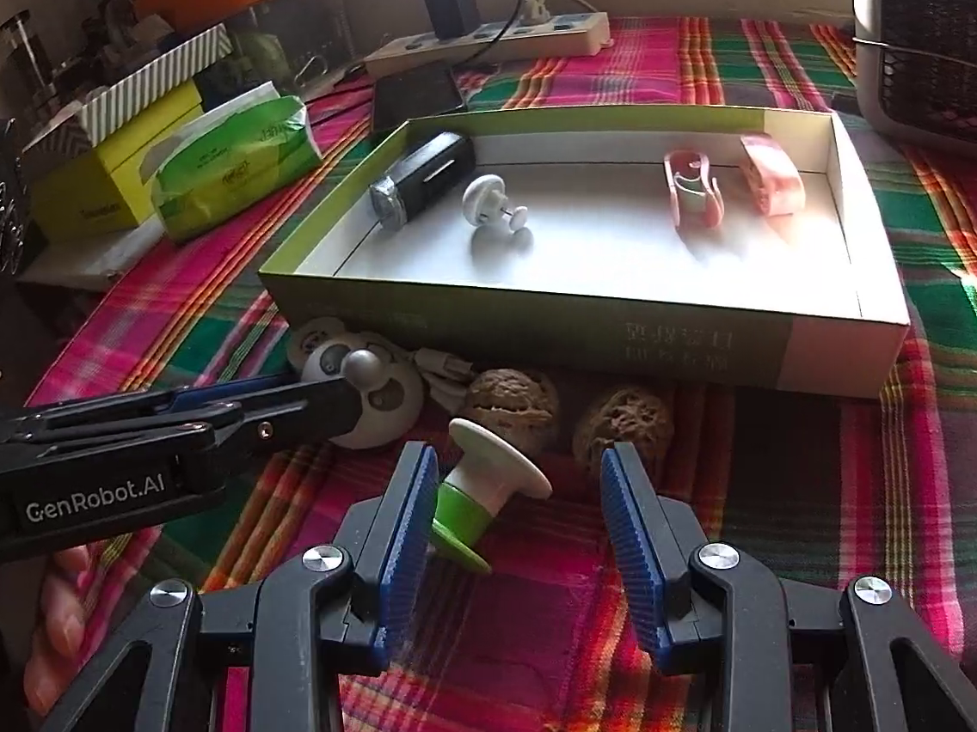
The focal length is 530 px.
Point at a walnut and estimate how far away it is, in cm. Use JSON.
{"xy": [515, 405], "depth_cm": 15.0}
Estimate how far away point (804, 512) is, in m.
0.129
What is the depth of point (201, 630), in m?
0.062
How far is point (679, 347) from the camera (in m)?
0.157
